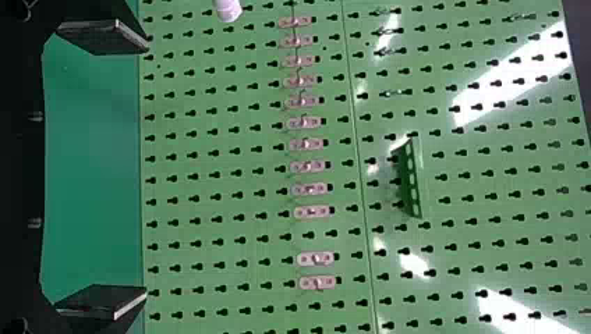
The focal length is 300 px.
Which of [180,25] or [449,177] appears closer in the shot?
[449,177]

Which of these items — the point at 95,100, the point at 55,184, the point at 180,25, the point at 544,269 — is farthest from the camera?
the point at 180,25

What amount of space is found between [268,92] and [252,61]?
0.085m

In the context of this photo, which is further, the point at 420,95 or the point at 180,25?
the point at 180,25

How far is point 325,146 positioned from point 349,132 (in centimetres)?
6.2

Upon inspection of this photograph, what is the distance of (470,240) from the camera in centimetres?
63.5

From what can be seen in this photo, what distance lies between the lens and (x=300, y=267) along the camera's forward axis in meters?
0.649

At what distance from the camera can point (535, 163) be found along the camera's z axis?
0.644 meters

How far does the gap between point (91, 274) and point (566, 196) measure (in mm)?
952

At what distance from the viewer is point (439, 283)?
0.629 meters

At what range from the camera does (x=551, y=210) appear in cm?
63.2

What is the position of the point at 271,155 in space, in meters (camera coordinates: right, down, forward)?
(-0.058, -0.033, 0.680)

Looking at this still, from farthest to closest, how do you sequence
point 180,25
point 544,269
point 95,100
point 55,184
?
point 180,25
point 544,269
point 95,100
point 55,184

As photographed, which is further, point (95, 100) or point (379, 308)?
point (379, 308)

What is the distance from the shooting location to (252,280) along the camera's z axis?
2.138ft

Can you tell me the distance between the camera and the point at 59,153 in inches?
18.85

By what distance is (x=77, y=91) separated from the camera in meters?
0.525

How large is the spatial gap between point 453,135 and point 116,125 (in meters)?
0.723

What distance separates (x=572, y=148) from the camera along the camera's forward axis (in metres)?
0.643

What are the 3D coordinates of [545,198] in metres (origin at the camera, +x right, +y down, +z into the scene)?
(0.531, 0.061, 0.635)

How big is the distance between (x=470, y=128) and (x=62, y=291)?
2.710 feet

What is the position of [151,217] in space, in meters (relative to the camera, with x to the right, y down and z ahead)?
(-0.331, 0.110, 0.681)

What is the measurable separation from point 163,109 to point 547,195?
0.875 m
